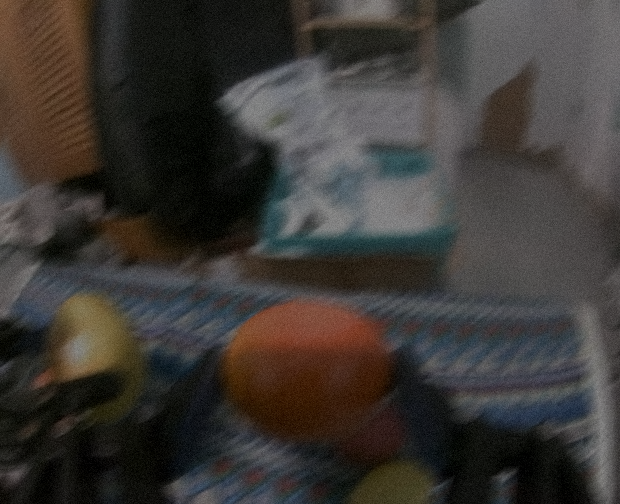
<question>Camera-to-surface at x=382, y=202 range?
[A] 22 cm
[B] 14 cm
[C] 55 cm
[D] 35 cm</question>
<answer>[C] 55 cm</answer>
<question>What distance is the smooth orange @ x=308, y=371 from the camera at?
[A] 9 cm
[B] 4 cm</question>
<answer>[A] 9 cm</answer>
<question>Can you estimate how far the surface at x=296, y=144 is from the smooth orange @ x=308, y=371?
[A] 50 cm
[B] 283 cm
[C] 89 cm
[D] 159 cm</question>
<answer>[A] 50 cm</answer>
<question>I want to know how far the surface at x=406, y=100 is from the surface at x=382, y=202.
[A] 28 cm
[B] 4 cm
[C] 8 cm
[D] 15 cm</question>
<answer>[A] 28 cm</answer>
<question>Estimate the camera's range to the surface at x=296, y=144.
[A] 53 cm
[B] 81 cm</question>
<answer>[A] 53 cm</answer>
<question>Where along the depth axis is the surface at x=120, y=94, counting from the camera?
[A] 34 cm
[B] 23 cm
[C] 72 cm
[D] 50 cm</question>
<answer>[D] 50 cm</answer>
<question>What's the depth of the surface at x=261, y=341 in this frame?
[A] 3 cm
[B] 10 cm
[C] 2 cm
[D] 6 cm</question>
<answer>[B] 10 cm</answer>
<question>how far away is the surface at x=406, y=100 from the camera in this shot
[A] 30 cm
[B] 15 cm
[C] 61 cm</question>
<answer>[C] 61 cm</answer>
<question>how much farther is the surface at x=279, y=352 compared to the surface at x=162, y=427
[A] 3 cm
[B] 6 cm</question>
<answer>[A] 3 cm</answer>
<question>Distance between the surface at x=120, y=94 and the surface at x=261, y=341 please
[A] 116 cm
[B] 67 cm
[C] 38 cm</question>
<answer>[B] 67 cm</answer>
